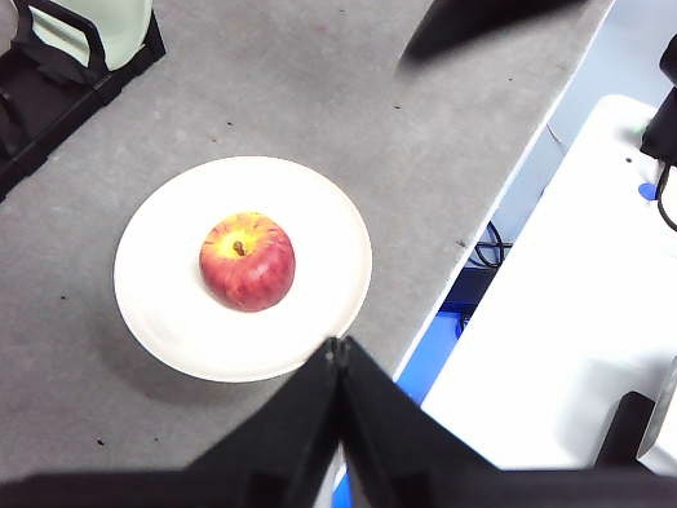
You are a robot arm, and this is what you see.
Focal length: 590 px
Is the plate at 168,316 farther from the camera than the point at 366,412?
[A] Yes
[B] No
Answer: [A]
